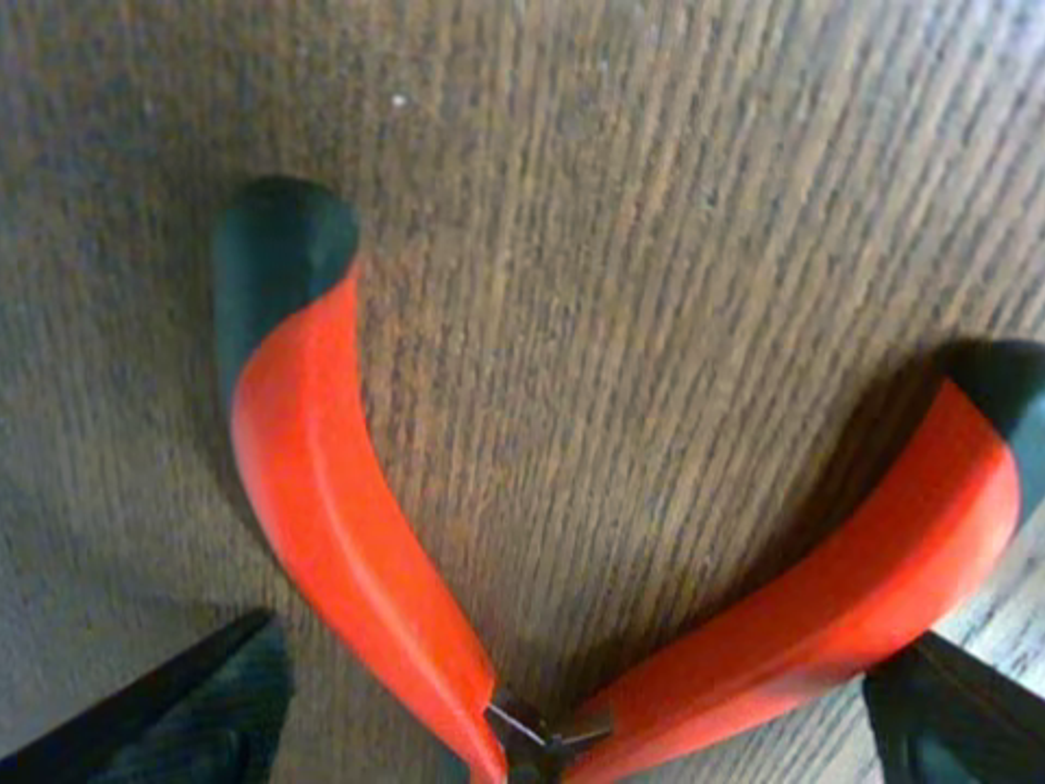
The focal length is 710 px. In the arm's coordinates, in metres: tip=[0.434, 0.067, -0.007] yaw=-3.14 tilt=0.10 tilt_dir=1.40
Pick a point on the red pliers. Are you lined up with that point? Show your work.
Red pliers: at (911, 554)
Going straight down, the gripper lands at: (567, 638)
Error right in the picture: about 0.037 m
Error up in the picture: about 0.025 m
Picture right, in the arm's axes = (cos(yaw), sin(yaw)) = (cos(-3.14), sin(-3.14)) = (-1.000, -0.002)
Picture up, in the arm's axes = (-sin(yaw), cos(yaw)) = (0.002, -1.000)
Move = error right * picture right + error up * picture up = 0.037 * (-1.000, -0.002) + 0.025 * (0.002, -1.000) = (-0.037, -0.025) m
New position = tip + move = (0.434, 0.067) + (-0.037, -0.025) = (0.397, 0.042) m
Distance to move = sqrt((-0.037)^2 + (-0.025)^2) = 0.045 m
Lined up (within 0.02 m)? 0.045 >= 0.02, so no
